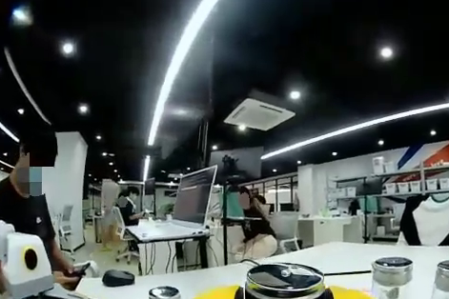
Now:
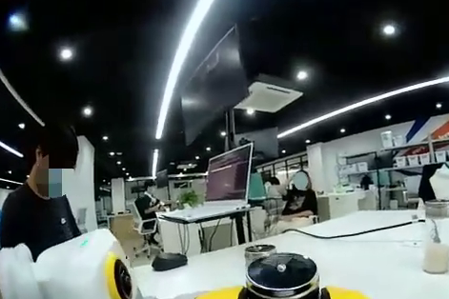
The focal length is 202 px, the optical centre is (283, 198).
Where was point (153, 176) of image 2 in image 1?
[142, 182]
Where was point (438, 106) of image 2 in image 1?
[433, 133]
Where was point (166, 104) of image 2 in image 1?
[159, 110]
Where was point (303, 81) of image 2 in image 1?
[296, 101]
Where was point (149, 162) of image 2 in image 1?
[139, 167]
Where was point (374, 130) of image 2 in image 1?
[366, 155]
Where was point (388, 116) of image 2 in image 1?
[381, 142]
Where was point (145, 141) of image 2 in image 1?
[137, 146]
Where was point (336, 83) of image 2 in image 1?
[330, 105]
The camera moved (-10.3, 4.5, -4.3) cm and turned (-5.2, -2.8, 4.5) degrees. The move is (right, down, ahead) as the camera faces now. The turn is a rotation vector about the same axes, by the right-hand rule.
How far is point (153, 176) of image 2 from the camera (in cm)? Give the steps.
Same point in image 1: (142, 182)
Lens distortion: too large to triangulate
Depth by eye ≈ 493.2 cm
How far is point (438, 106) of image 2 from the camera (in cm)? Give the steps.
Same point in image 1: (433, 133)
Lens distortion: too large to triangulate
Depth by eye ≈ 348.4 cm
